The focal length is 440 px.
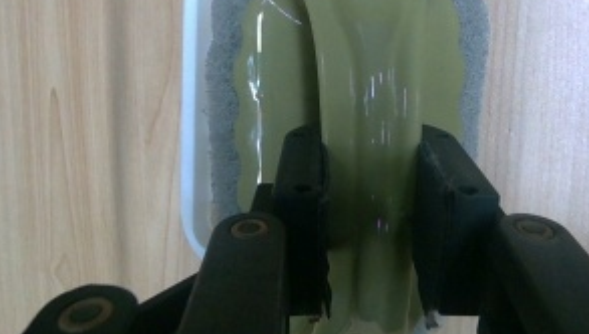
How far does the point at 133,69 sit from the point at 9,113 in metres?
0.08

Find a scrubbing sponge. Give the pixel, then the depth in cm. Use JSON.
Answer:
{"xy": [352, 137], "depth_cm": 9.3}

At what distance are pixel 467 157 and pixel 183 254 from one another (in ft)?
0.59

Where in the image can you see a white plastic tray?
(198, 95)

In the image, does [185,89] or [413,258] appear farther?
[185,89]

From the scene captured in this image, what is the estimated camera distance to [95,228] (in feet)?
0.81

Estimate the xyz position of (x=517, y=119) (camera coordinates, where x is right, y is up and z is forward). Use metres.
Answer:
(0.092, 0.020, 0.173)

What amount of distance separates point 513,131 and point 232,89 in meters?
0.12

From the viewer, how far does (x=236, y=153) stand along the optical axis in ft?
0.43

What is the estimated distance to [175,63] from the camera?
215mm

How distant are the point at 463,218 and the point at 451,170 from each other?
0.01 metres

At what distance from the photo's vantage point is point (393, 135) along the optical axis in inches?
3.63

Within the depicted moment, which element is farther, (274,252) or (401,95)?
(401,95)

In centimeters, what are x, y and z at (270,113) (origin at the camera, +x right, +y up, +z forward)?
(-0.6, 1.4, 11.3)

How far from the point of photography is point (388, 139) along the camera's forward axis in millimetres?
92

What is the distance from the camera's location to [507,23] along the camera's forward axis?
16.8cm

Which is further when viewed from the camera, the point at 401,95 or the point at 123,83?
the point at 123,83

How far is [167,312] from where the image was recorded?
0.07 metres

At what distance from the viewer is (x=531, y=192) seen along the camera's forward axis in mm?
177
